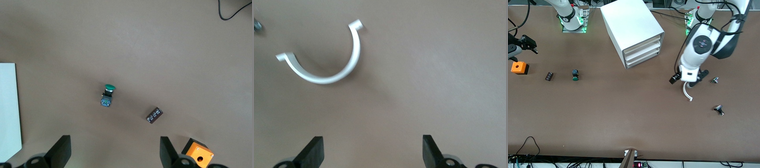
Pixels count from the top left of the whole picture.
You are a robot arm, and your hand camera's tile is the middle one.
The approach depth from the fingertips to the clip at x=326, y=80 is about 0.199 m.
To line the gripper up with the clip at x=326, y=80, it needs to move 0.114 m to the left.
In image space, the end effector points at the clip at x=326, y=80 after moving up.
